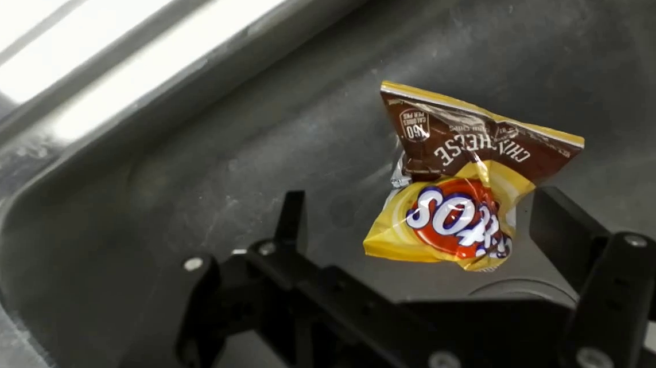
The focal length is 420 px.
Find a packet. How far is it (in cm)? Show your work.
Pixel: (480, 156)
Endpoints: (454, 261), (483, 109)
Size in pixels = sqrt((483 - 454)^2 + (261 - 109)^2) = 155 px
True size: about 9.3 cm
Depth = focal length * true size / size in pixels = 420 * 9.3 / 155 = 25.2 cm
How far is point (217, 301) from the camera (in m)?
0.106
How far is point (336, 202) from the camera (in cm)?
30.2
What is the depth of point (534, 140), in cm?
24.3
